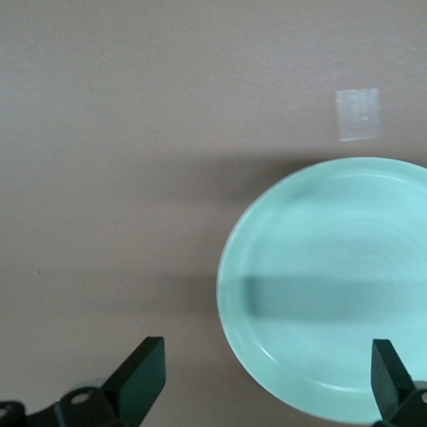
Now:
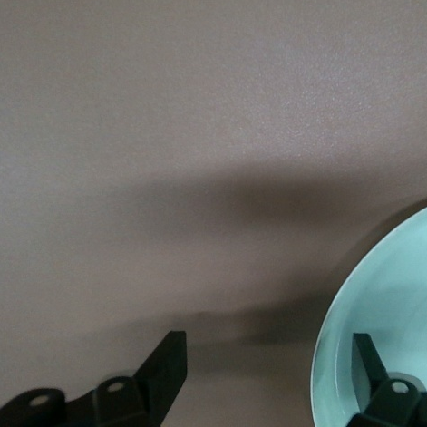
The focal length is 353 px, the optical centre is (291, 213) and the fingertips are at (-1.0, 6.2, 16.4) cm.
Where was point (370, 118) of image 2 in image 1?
[293, 98]
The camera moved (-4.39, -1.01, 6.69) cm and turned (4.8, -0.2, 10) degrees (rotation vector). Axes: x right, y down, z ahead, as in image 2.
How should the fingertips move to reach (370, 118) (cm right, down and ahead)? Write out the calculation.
Match in image 1: (293, 98)
Lens distortion: small
Corrected for the turn = (293, 98) rotated by (-4.8, 0.2, -10) degrees = (277, 131)
Parallax in x = 277 - 370 = -93 px
Pixels from centre = 277 - 291 = -14 px
Depth = (focal length × move right - pixels from centre × move ahead) / parallax = (353 × (-4.39) - (-14) × 6.69) / (-93) = (-1549.67 - (-93.66)) / (-93) = -1456.01 / (-93) = 15.7 cm
Right of the camera = (x - centre x) × depth / focal length = (370 - 291) × 15.7 / 353 = 3.5 cm
Down from the camera = (y - centre y) × depth / focal length = (118 - 213) × 15.7 / 353 = -4.2 cm
From the fingertips = (right, down, depth) - fingertips = (3.5, -4.2, 15.7) - (-1.0, 6.2, 16.4) = (4.5, -10.4, -0.7) cm
Between the fingers? no
